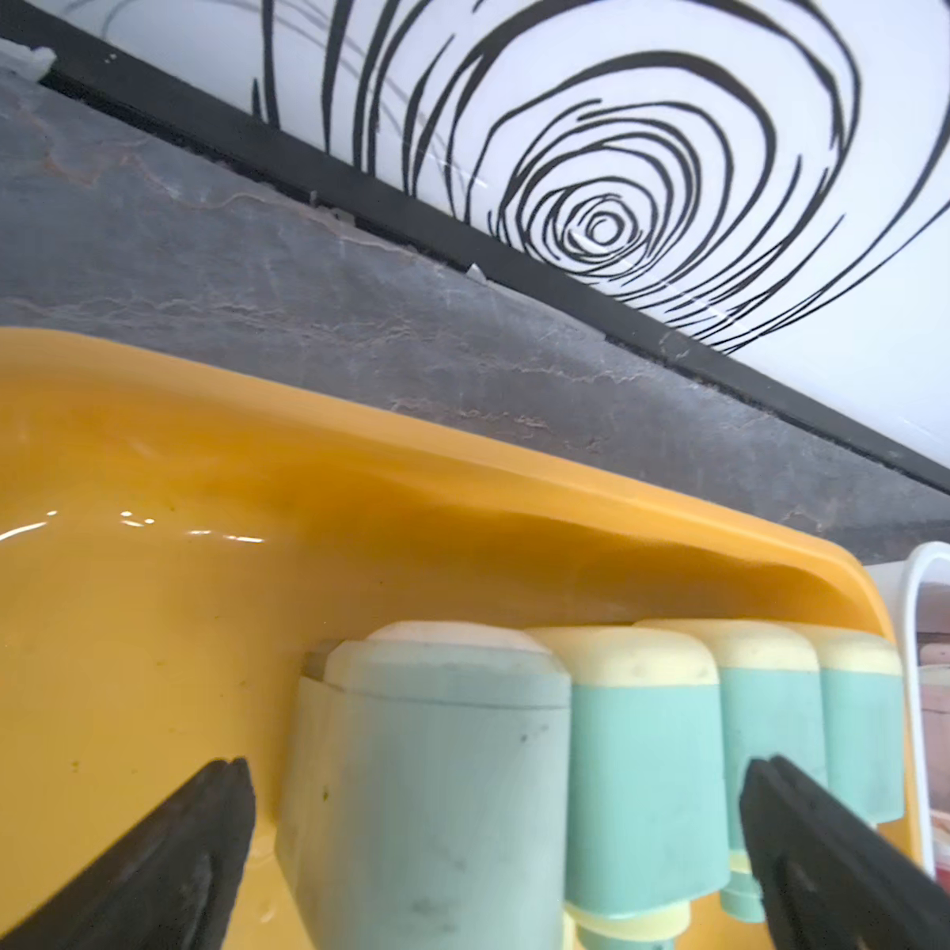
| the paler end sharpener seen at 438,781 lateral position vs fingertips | 1 centimetre to the left |
